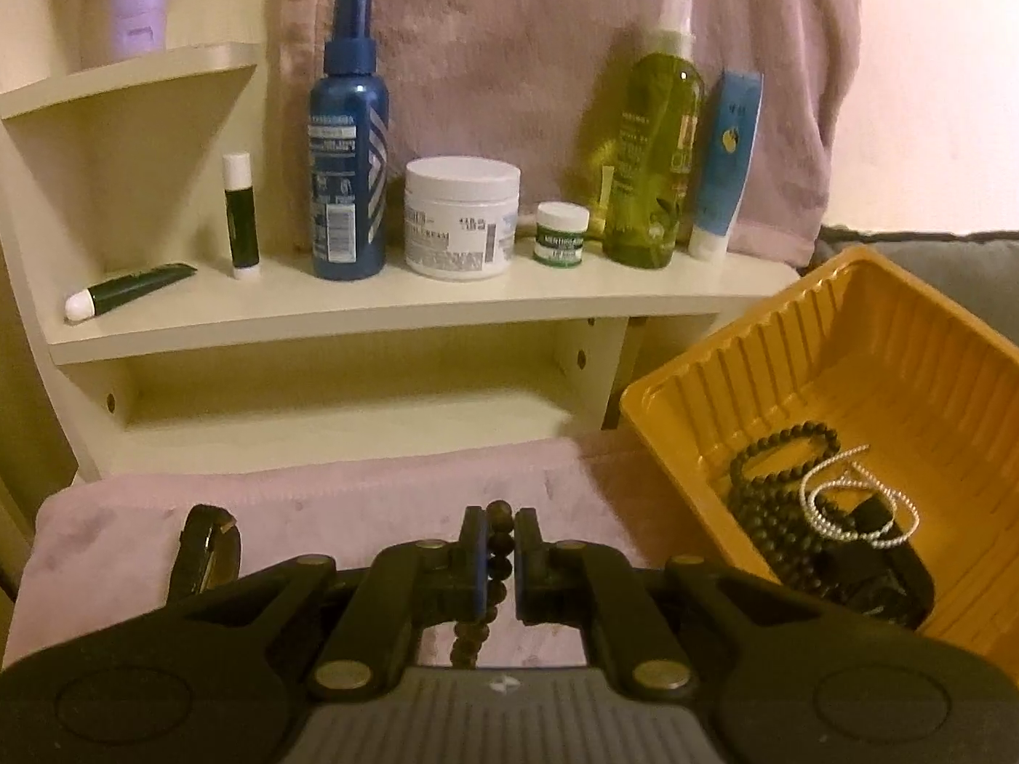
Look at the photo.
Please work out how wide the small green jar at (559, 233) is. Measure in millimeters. around 29 mm
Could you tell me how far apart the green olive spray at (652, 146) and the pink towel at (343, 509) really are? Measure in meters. around 0.265 m
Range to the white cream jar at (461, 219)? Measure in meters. around 0.265 m
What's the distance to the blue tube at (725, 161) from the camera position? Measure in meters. around 0.323 m
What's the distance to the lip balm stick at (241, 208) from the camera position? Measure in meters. around 0.250 m
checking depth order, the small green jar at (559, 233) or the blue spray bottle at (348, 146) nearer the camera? the blue spray bottle
